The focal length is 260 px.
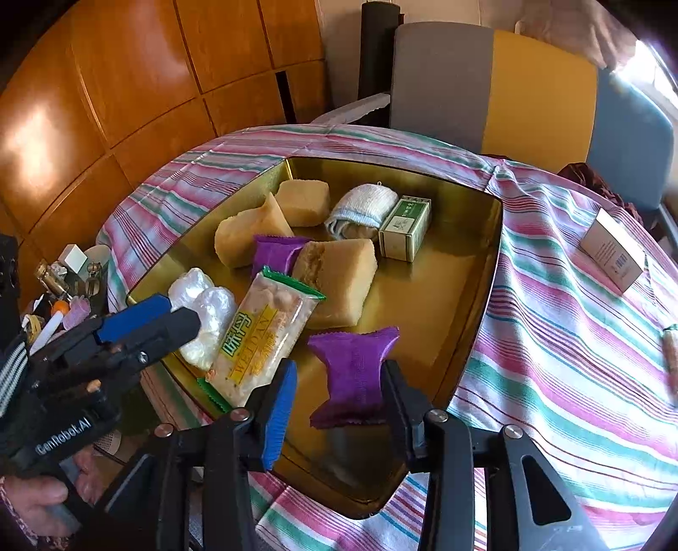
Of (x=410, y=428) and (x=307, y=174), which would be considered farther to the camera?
(x=307, y=174)

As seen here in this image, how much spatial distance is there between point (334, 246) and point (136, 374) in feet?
0.520

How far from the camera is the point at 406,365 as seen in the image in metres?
0.180

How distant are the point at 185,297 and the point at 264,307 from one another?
93 millimetres

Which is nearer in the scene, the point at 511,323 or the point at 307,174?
the point at 511,323

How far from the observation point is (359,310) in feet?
0.601

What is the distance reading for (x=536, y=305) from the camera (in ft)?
0.610

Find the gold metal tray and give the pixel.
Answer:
(493, 254)

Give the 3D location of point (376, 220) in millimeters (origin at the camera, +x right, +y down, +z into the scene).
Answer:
(35, -68, 225)

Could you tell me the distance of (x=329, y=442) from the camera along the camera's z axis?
15.6 centimetres

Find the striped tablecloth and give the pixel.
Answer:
(563, 334)

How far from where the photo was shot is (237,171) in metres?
0.437

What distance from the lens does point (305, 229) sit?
28.1 centimetres

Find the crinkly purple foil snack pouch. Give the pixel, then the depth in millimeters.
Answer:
(354, 374), 138 millimeters

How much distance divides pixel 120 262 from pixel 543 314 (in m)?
0.572

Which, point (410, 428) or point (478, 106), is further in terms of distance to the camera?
point (478, 106)

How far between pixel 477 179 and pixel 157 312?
1.337 ft

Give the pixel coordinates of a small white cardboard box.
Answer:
[612,250]

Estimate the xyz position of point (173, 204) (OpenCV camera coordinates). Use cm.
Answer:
(-31.7, -17.7, 40.8)

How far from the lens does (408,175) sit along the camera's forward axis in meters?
0.248

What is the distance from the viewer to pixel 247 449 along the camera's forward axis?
6.5 centimetres
